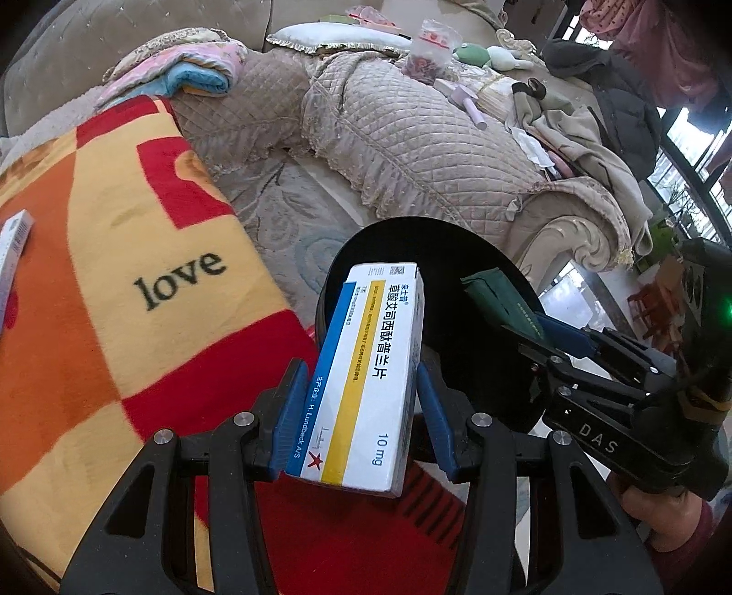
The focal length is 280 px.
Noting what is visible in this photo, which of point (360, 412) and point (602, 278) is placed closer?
point (360, 412)

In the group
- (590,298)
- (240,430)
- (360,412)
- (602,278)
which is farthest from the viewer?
(602,278)

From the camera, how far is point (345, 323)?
130 mm

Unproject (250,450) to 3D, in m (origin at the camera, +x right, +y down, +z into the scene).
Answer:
(-0.032, 0.043, 0.067)

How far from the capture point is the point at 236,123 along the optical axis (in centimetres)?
74.7

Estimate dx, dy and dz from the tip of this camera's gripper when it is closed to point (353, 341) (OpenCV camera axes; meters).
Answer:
(-0.003, -0.016, -0.008)

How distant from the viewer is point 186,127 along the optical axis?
63.0 centimetres

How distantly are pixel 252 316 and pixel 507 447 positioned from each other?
12.8cm

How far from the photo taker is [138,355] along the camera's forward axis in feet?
0.355

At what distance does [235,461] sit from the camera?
0.059 meters

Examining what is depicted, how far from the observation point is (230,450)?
62 mm

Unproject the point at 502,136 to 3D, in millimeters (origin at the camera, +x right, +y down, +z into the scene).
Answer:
(393, -458, 624)

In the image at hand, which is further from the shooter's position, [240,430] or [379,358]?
[379,358]

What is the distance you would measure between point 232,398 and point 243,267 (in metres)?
0.076

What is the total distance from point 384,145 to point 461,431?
30.98 inches

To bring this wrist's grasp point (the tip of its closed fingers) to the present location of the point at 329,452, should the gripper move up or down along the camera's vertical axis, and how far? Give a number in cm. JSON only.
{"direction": "down", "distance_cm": 2.2}

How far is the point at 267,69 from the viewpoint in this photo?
0.684 metres

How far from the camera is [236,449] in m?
0.063

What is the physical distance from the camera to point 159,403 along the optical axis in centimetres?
10.0

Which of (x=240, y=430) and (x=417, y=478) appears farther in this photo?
(x=417, y=478)

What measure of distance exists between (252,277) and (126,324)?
81 mm

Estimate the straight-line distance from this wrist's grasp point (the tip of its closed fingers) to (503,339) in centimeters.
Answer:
9.1

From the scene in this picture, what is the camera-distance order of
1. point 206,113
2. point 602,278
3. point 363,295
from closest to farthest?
1. point 363,295
2. point 206,113
3. point 602,278

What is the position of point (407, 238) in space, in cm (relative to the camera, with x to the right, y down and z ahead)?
(4.0, -5.3, 24.2)

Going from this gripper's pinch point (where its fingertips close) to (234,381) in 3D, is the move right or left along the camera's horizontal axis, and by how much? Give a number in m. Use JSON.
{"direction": "left", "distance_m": 0.060}

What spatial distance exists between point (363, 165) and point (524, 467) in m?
0.876

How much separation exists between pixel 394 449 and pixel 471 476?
0.032 meters
